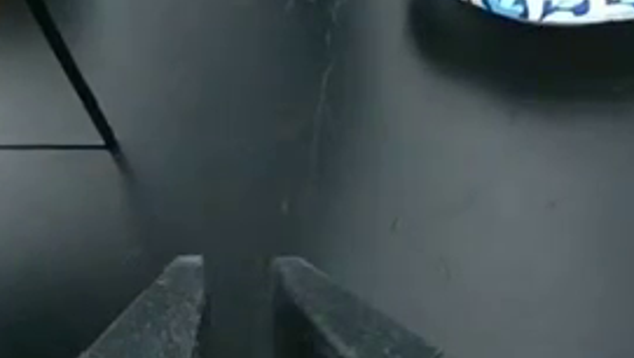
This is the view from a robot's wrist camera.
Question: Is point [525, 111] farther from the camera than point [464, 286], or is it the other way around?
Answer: Point [525, 111]

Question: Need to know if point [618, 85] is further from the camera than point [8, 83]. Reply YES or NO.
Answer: NO

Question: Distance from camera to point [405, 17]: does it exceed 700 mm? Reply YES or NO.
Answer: NO

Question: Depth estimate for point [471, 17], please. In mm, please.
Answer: 472 mm

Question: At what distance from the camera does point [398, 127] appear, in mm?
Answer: 428 mm

